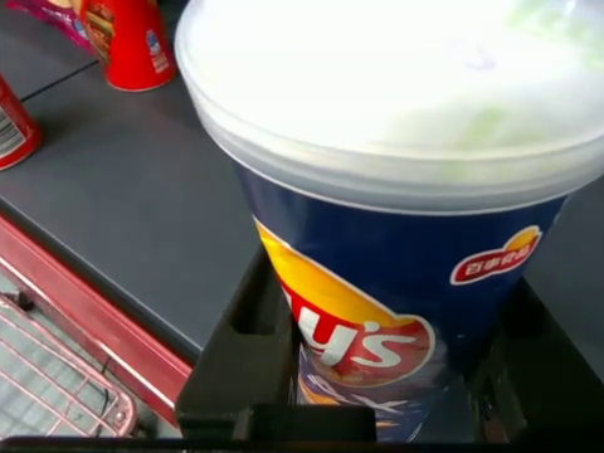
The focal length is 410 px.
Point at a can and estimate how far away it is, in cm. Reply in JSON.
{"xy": [123, 23], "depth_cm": 32.9}
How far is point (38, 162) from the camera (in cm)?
31.9
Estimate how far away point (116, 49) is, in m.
0.343
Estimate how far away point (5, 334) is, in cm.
113.2
